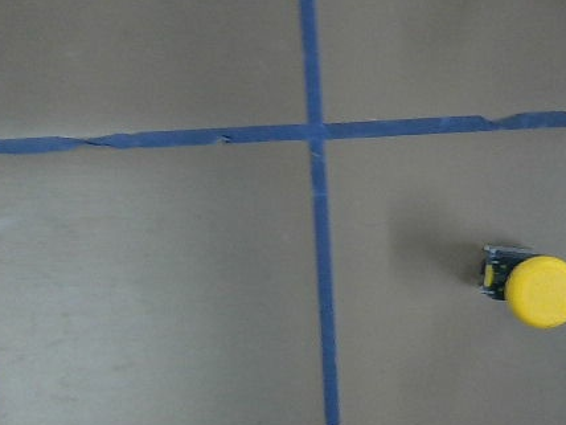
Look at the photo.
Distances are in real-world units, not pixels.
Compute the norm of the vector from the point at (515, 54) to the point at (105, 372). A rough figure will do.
34cm.
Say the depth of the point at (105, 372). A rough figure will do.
42cm.
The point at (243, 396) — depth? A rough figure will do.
41cm.
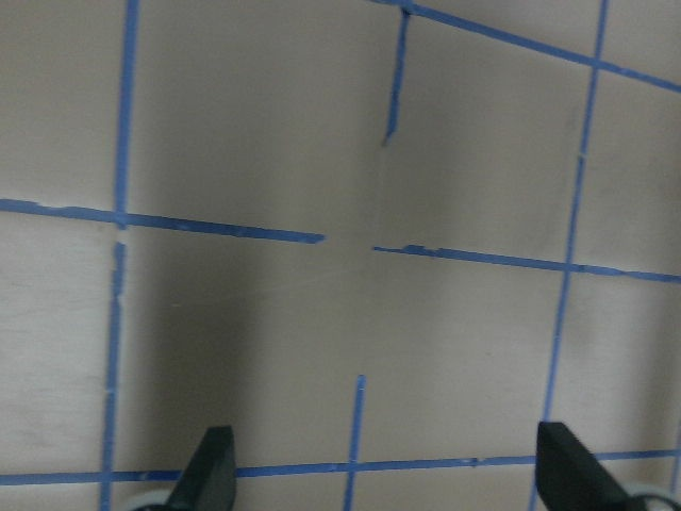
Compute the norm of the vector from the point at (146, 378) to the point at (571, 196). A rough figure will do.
50cm.
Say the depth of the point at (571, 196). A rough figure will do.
58cm.
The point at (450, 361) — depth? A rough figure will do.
55cm.
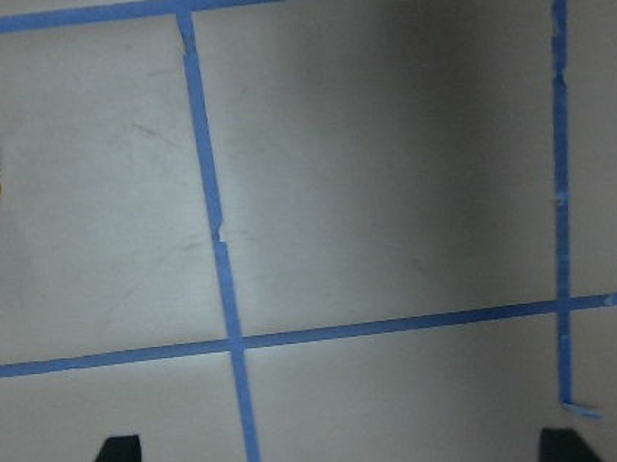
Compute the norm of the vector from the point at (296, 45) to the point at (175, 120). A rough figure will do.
9cm.
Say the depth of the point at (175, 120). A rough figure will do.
44cm.
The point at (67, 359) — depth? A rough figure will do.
48cm.
